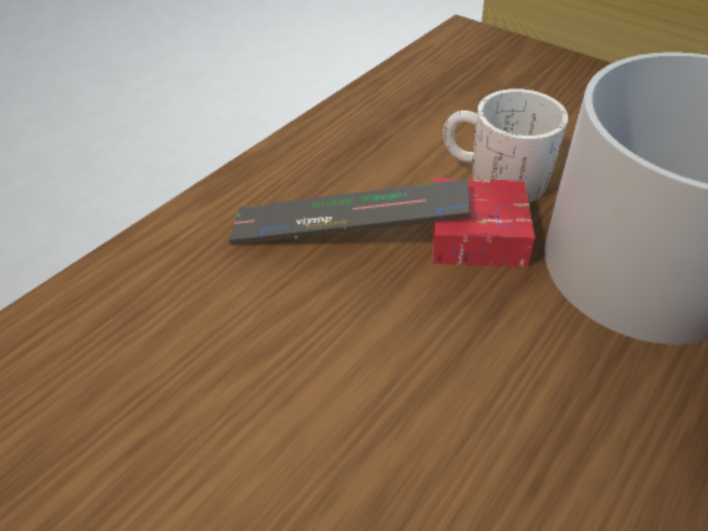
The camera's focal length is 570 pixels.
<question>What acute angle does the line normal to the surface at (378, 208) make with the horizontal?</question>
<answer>79 degrees</answer>
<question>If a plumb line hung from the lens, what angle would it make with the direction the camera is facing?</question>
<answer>43 degrees</answer>
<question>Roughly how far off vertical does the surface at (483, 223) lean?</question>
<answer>90 degrees</answer>
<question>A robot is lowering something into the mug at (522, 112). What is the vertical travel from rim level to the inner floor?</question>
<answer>2.8 inches</answer>
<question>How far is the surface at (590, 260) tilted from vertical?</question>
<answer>1 degree</answer>
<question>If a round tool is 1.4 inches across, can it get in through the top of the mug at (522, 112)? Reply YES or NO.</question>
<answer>YES</answer>
